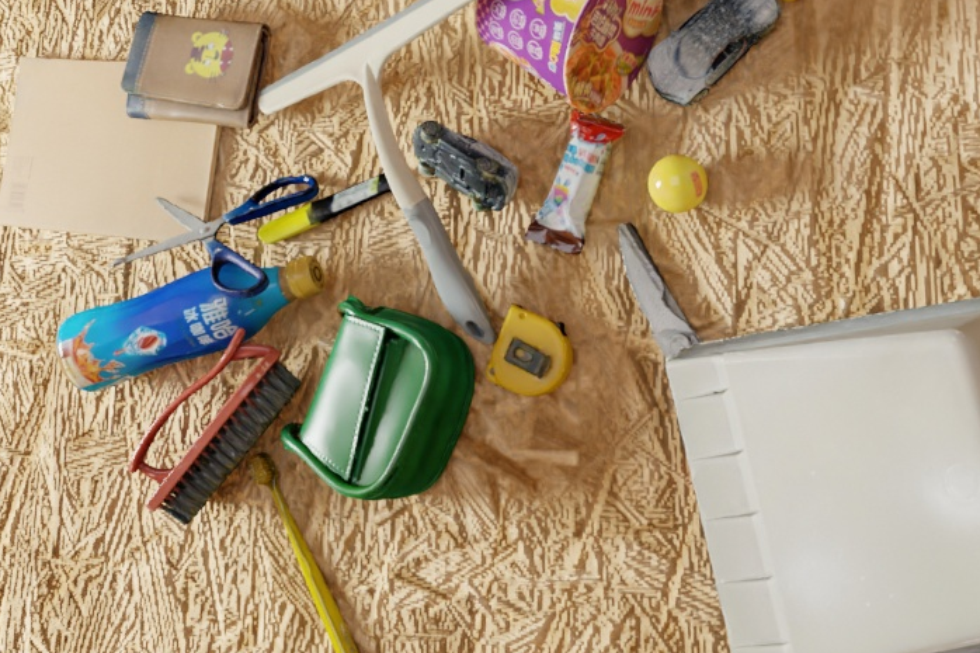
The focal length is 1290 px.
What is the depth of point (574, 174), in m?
0.905
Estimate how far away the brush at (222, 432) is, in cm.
95.6
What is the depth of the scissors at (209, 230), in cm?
98.4
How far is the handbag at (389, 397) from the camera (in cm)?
92.4
